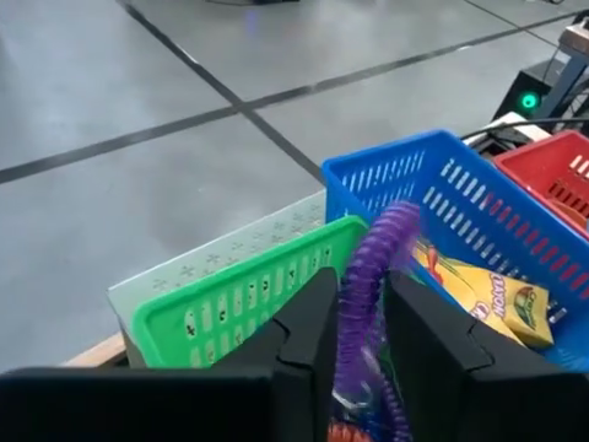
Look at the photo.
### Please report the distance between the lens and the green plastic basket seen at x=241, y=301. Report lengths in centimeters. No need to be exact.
17 centimeters

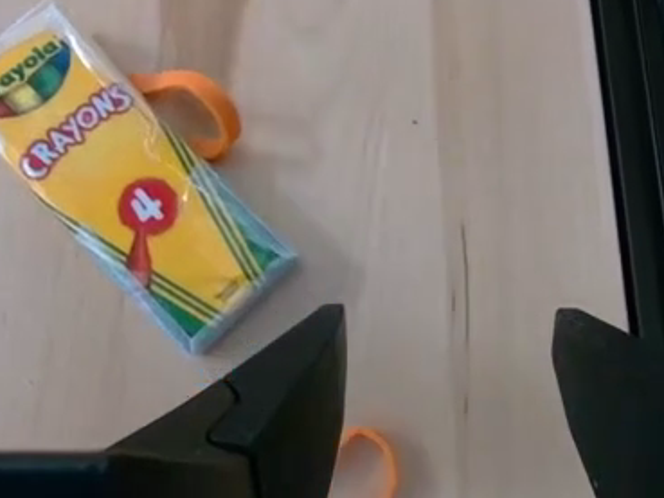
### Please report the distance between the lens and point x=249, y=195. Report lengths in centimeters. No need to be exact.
17 centimeters

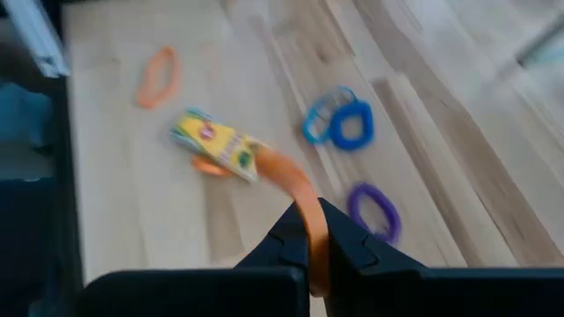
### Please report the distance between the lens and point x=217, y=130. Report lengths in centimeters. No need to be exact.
27 centimeters

